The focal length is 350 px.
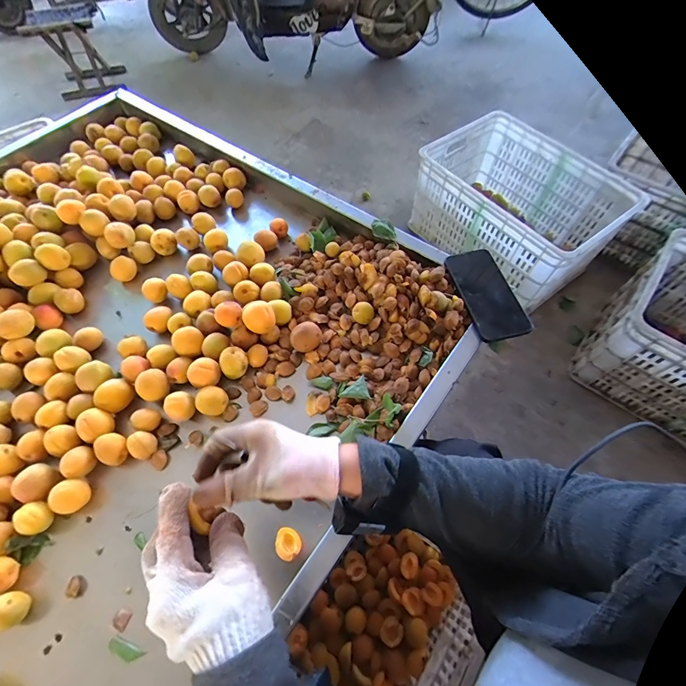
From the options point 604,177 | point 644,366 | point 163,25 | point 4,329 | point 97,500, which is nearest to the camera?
point 97,500

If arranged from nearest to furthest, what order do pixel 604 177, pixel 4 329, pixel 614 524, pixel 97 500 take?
1. pixel 614 524
2. pixel 97 500
3. pixel 4 329
4. pixel 604 177

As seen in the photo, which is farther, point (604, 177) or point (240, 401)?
point (604, 177)

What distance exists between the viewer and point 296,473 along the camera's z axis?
30.3 centimetres

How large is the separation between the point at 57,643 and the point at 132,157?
85.1 centimetres

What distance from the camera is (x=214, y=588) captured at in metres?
0.262

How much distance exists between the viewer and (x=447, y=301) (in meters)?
0.530

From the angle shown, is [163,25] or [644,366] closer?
[644,366]

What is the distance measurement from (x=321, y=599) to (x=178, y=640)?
577 mm

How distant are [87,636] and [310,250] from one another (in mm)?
610

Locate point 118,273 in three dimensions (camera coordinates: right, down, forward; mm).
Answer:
(-407, -127, 645)

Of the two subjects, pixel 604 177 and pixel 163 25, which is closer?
pixel 604 177

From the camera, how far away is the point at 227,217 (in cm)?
75.4

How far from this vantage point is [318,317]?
0.590 meters

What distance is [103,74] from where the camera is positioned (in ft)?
5.975

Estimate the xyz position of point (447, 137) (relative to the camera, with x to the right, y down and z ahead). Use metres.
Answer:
(0.313, -0.619, 1.069)

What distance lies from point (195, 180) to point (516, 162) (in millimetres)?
1069

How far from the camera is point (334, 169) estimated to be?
144.5 cm

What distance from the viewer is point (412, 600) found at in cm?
69.8

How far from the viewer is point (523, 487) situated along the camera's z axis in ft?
1.060

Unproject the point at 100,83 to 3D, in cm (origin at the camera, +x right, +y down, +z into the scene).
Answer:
(-122.6, -131.0, 179.4)

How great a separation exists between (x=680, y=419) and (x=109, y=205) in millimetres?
1353

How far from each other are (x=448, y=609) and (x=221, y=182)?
96.4cm
